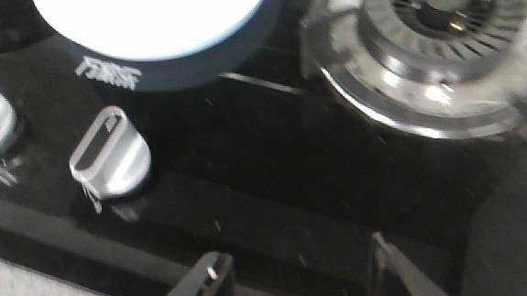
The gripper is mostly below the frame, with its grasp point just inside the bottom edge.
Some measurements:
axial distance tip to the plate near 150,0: 0.269 m.
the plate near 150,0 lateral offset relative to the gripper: Left by 0.112 m.
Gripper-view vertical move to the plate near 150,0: Up.
